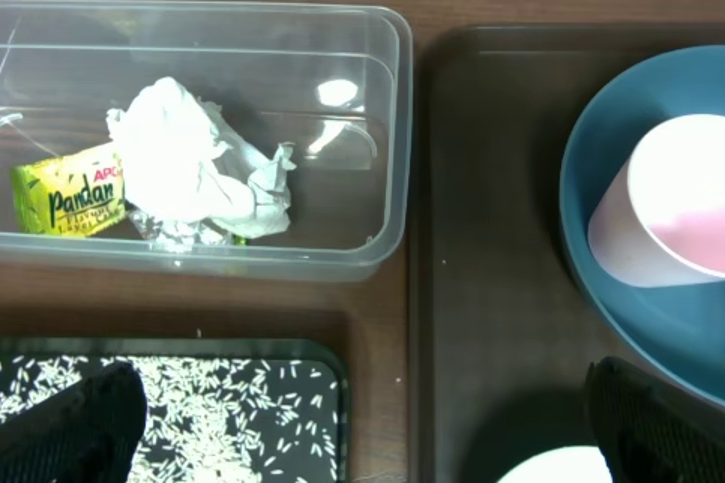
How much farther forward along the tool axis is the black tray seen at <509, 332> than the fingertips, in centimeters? Approximately 15.2 centimeters
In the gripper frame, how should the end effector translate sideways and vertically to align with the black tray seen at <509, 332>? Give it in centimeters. Right 8.6 centimeters; down 11.3 centimeters
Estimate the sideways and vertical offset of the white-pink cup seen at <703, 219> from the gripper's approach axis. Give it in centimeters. Right 18.5 centimeters; down 4.5 centimeters
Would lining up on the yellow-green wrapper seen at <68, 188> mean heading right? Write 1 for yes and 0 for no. 0
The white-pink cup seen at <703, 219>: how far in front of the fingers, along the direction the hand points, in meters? Approximately 0.162 meters
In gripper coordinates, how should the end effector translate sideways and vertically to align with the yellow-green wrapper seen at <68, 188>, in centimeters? Left 18.6 centimeters; down 4.9 centimeters
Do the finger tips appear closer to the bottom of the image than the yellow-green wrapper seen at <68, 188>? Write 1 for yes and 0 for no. 1
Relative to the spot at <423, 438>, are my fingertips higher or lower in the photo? Higher
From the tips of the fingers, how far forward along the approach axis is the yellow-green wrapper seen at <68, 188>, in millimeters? Approximately 213 millimeters
